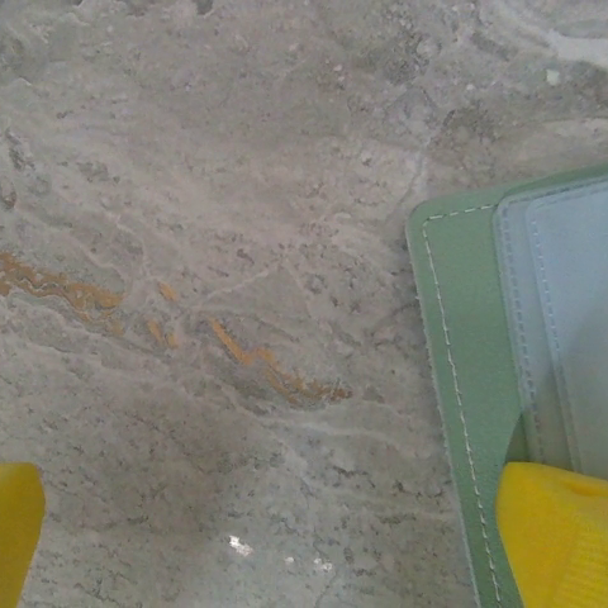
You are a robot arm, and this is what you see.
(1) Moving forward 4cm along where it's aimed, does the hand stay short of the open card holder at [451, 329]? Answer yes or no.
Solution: No
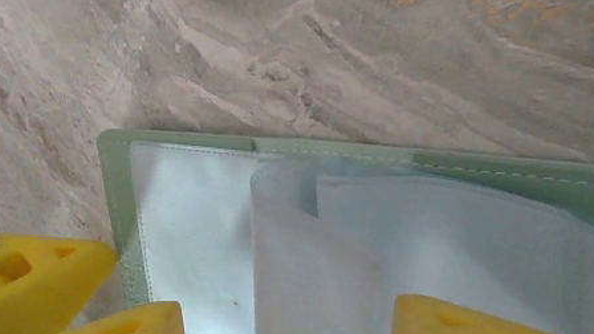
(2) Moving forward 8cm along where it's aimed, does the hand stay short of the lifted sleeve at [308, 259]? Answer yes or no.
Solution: No
